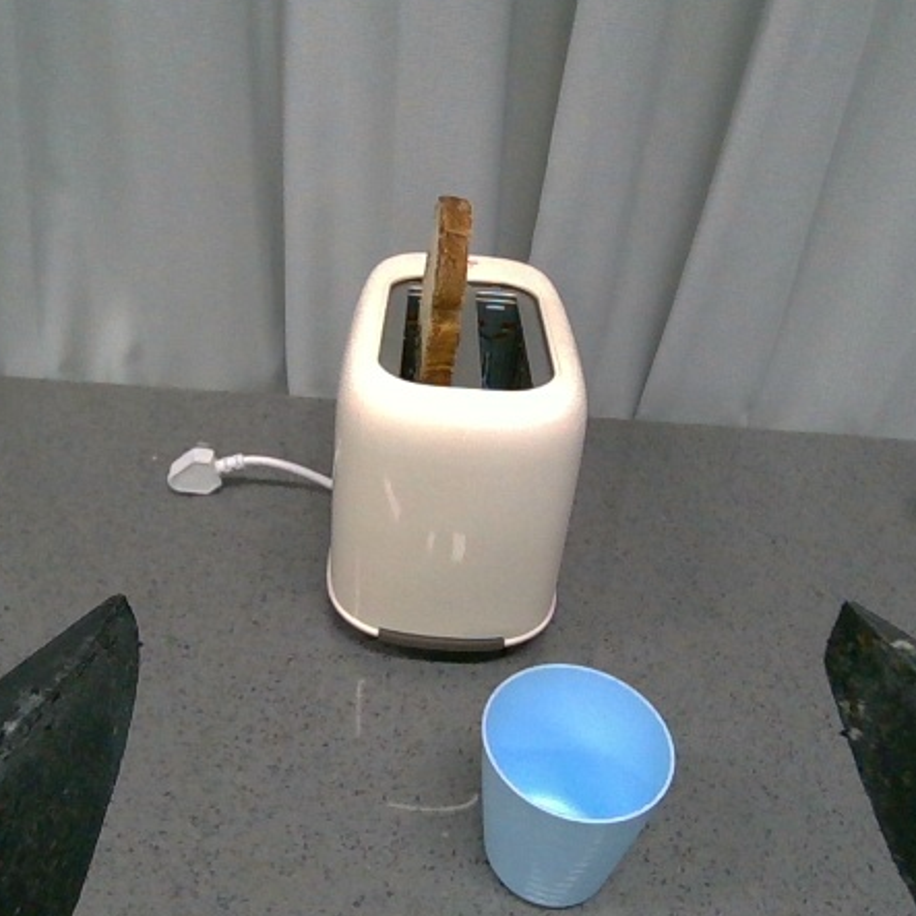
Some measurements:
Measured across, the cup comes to 74 millimeters.
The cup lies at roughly 383 millimeters from the camera.
